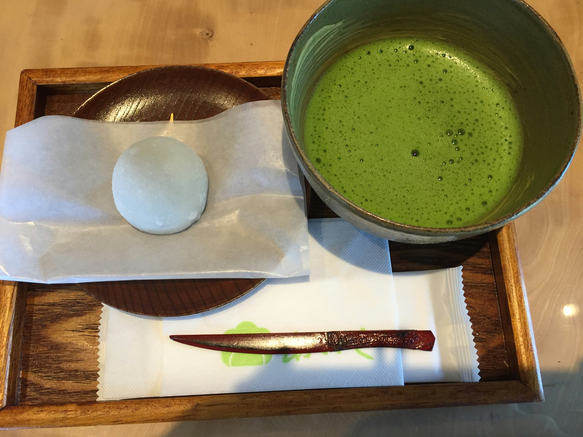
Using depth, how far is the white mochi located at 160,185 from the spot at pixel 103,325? 6.9 centimetres
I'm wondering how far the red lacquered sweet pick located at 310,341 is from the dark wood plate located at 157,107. 13.4 centimetres
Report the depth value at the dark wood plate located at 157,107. 21.9 centimetres
